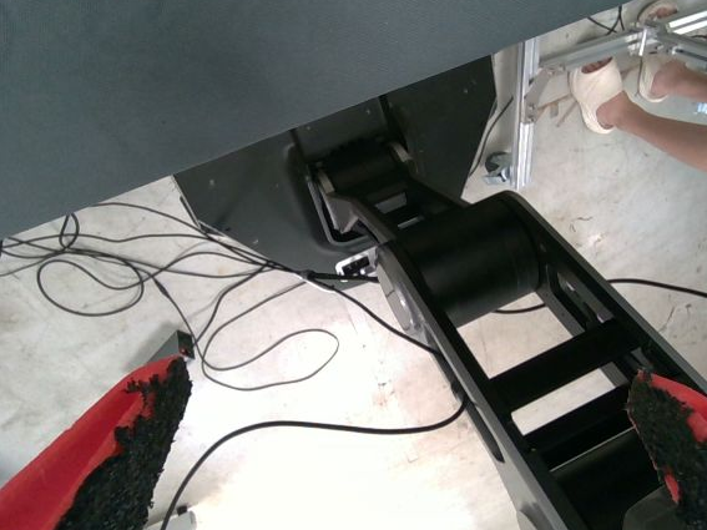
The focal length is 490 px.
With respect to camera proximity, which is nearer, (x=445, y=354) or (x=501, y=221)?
(x=445, y=354)

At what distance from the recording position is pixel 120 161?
0.21 m

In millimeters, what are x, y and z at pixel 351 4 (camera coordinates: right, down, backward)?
(-1, -109, -204)

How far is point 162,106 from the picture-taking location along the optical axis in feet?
0.66

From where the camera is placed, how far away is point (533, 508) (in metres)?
0.38

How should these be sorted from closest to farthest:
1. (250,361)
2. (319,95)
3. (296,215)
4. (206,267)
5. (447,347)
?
(319,95), (447,347), (296,215), (206,267), (250,361)

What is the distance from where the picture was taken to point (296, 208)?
93.9 cm

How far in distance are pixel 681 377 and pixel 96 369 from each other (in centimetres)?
142.0

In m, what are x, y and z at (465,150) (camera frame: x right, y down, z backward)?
(0.234, -0.239, -1.010)

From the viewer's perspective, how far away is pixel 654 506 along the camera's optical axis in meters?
0.31

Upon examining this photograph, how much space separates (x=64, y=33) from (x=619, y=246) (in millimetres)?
2178

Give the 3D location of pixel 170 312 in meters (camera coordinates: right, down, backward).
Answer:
(-0.505, 0.131, -1.353)

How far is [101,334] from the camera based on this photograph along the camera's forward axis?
1320 millimetres

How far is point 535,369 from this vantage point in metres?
0.41

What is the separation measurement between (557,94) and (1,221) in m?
1.53

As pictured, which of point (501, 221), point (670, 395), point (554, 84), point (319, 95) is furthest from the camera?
point (554, 84)

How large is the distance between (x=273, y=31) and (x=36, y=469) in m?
0.18

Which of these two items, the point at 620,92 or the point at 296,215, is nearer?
the point at 296,215

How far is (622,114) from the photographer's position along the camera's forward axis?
1303 millimetres

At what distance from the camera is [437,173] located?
1.02m

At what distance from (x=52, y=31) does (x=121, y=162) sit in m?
0.05

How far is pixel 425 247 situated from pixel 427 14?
12.77 inches
